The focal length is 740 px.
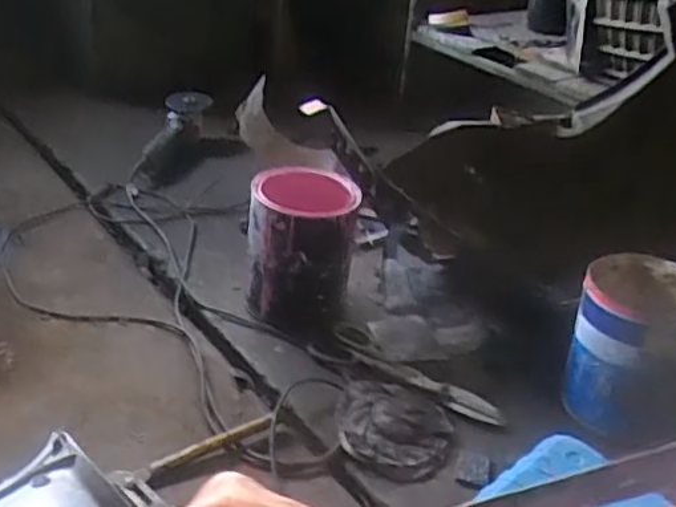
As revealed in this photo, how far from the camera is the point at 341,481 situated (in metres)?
0.884

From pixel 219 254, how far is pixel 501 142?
19.56 inches

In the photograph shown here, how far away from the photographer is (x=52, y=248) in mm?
1282

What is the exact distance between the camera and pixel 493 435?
3.091ft

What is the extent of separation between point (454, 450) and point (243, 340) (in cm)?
33.7

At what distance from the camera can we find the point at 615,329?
902 millimetres

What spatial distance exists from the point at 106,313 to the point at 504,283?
588 mm

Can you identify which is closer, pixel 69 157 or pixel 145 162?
pixel 145 162

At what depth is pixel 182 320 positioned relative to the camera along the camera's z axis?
1098mm

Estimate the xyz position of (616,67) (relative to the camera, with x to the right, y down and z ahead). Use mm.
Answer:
(494, -331, 1333)

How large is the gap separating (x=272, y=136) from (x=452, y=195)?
14.56 inches

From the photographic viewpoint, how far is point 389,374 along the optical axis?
3.322ft

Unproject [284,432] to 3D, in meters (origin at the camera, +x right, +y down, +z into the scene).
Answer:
(-0.067, 0.224, 0.931)

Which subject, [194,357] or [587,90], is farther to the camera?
[587,90]

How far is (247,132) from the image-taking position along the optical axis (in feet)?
4.343

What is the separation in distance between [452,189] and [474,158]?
3.59 inches

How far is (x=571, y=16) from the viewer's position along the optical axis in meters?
1.399

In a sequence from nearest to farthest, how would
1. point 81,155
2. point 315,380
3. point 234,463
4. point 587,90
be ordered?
point 234,463 → point 315,380 → point 587,90 → point 81,155

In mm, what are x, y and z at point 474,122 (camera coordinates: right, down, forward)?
(219, -210, 1198)

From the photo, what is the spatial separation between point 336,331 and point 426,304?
16.2 centimetres

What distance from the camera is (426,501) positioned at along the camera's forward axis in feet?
2.826

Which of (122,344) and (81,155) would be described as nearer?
(122,344)

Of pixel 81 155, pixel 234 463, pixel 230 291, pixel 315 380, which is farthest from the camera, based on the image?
pixel 81 155
